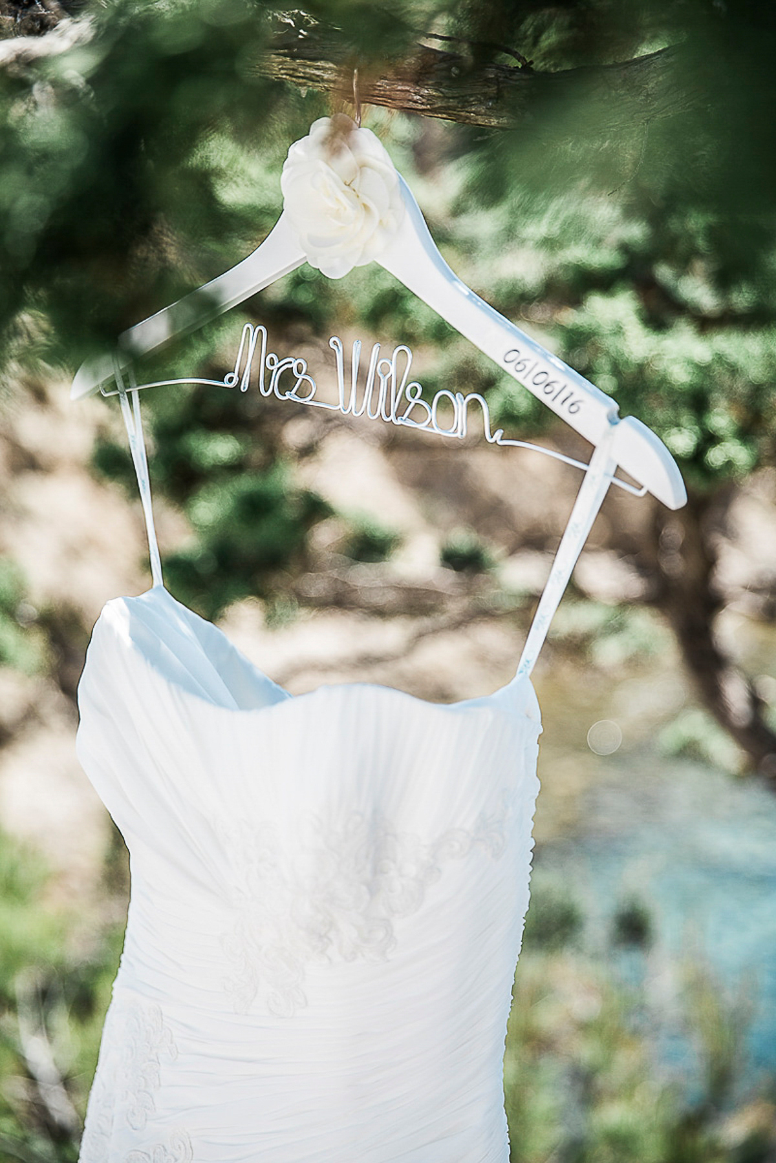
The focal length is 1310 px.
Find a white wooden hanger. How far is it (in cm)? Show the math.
Pixel: (467, 321)
Edge pixels: (220, 274), (681, 479)
Apparent span = √((681 − 220)² + (479 − 274)²) = 505 px
Real span ≈ 32.9 cm
Distance = focal length × real span ÷ apparent span = 1310 × 32.9 ÷ 505 = 85.3 cm
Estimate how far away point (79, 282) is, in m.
0.776
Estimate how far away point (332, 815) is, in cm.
84.6
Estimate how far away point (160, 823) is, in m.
0.906
